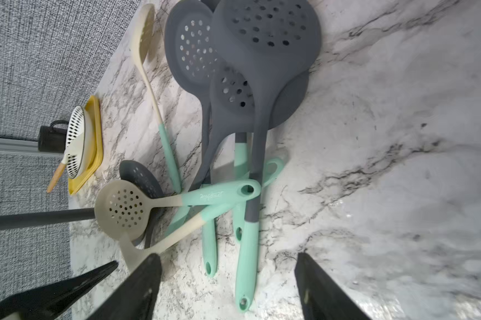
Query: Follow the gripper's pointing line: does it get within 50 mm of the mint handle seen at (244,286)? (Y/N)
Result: N
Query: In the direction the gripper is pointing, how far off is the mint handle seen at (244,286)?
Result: 6.0 cm
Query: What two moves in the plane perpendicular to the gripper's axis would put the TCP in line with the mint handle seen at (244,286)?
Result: right: 1.6 cm, then down: 11.5 cm
